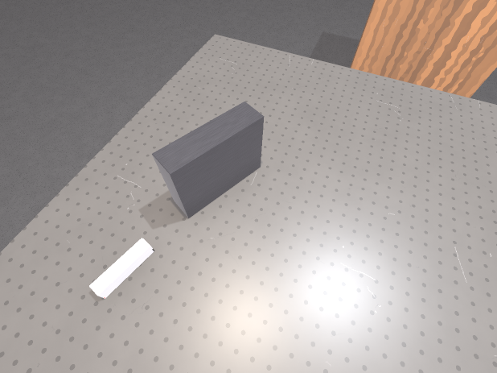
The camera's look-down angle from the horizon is 58 degrees.
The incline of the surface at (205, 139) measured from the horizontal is 0 degrees.
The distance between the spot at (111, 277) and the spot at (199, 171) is 17 cm.
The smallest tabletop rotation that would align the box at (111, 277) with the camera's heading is 39 degrees.
